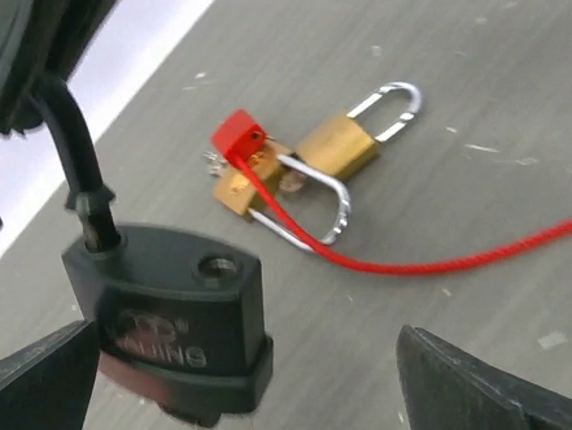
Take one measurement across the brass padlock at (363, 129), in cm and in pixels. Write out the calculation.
Physical span: about 8.0 cm
Endpoints: (315, 167), (416, 88)
Span in pixels = sqrt((416 - 315)^2 + (167 - 88)^2) = 128 px
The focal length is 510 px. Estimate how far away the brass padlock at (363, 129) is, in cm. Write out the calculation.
Depth = focal length * physical span / span in pixels = 510 * 8.0 / 128 = 31.9 cm
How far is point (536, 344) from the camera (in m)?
0.207
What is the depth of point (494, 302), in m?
0.226
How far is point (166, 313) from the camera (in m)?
0.128
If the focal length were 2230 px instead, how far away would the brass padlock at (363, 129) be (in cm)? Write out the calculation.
Depth = focal length * physical span / span in pixels = 2230 * 8.0 / 128 = 139.4 cm
